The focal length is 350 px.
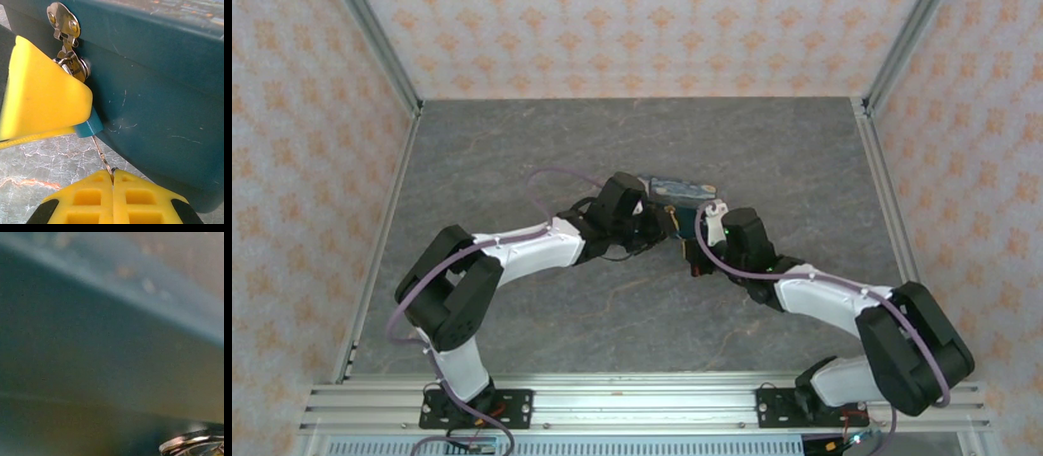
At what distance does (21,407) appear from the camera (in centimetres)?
5.0

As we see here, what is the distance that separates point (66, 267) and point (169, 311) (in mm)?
12

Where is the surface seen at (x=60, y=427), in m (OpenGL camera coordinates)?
(-0.008, -0.014, -0.058)

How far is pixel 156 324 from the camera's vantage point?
1.49 inches

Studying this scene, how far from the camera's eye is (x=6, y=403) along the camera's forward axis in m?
0.049

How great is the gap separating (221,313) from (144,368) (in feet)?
0.039

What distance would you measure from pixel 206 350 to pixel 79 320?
0.054 ft

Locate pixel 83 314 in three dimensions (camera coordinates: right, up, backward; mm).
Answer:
(-3, 3, -36)

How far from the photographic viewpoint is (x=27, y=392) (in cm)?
4.7

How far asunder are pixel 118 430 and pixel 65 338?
0.094 ft

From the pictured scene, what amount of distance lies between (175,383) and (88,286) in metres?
0.023

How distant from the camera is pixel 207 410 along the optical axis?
0.059 meters

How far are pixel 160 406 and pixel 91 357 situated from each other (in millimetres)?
19

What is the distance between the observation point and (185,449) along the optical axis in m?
0.070

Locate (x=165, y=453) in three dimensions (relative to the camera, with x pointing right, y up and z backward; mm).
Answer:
(12, -24, -74)

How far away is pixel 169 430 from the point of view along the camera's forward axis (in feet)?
0.213

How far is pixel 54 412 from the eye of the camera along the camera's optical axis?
0.173 feet

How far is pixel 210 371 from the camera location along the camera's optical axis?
48mm
